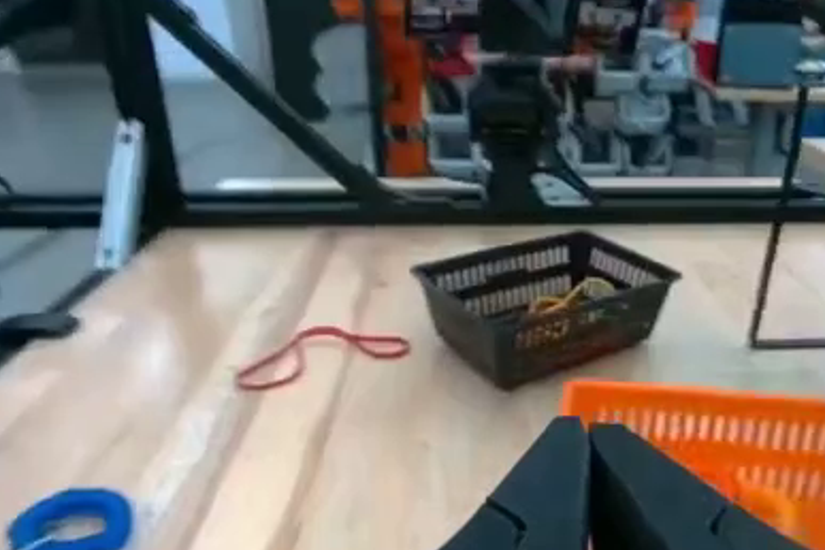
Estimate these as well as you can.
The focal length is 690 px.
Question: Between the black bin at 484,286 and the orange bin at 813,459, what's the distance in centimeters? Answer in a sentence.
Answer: The distance separating the black bin at 484,286 and the orange bin at 813,459 is roughly 26 centimetres.

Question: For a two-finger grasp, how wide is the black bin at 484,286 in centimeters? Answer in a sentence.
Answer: The width across the black bin at 484,286 works out to 17 centimetres.

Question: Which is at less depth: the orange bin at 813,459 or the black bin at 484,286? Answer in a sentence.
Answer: In this photo, of the orange bin at 813,459 and the black bin at 484,286, the one closer to the camera is the orange bin.

